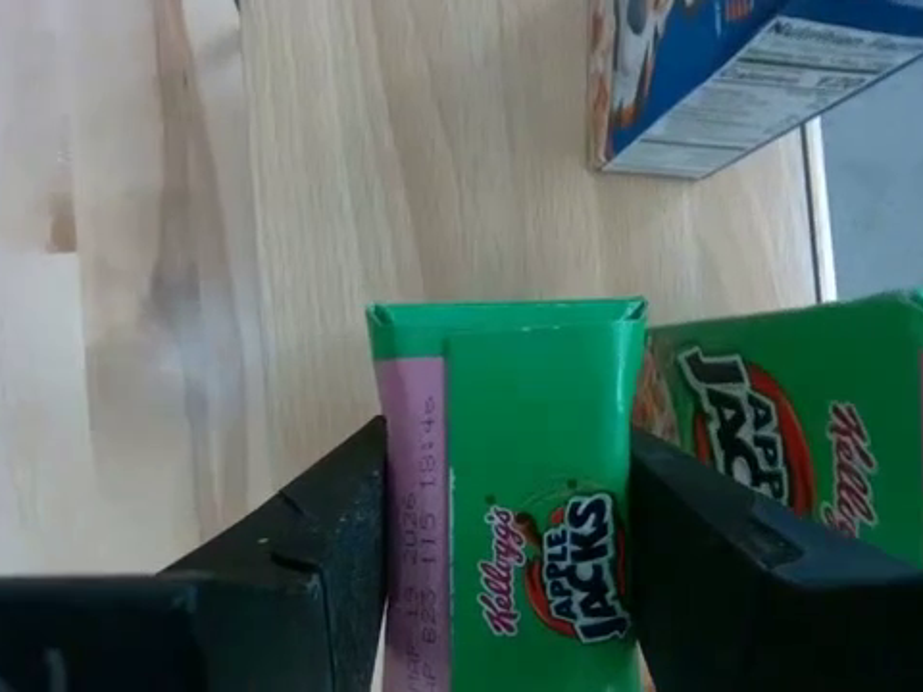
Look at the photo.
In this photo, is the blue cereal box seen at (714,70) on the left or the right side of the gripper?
Right.
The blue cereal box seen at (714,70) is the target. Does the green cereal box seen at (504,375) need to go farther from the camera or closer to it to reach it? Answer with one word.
Farther.
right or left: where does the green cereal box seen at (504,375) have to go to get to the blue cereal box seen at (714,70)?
Right.
